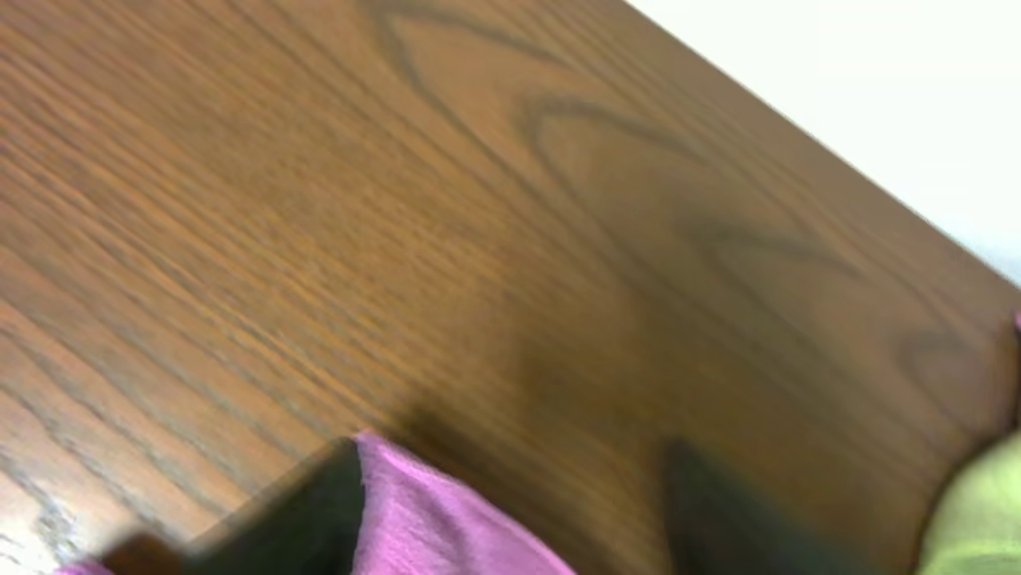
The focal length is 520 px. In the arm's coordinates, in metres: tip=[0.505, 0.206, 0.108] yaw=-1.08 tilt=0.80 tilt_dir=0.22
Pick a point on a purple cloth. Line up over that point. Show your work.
Purple cloth: pixel (437, 532)
Going straight down, the gripper lands at: (428, 468)
Error right in the image ≈ 0.006 m
Error up in the image ≈ -0.023 m
Image right, in the arm's axes = (cos(yaw), sin(yaw)) = (cos(-1.08), sin(-1.08)) = (0.471, -0.882)
Image up, in the arm's axes = (-sin(yaw), cos(yaw)) = (0.882, 0.471)
Move = error right × image right + error up × image up = 0.006 × (0.471, -0.882) + (-0.023) × (0.882, 0.471) = (-0.017, -0.016) m
New position = tip + move = (0.505, 0.206) + (-0.017, -0.016) = (0.488, 0.190) m
Distance to move = √((-0.017)² + (-0.016)²) = 0.023 m
Lined up to begin with (within 0.02 m)? 0.023 ≥ 0.02, so no
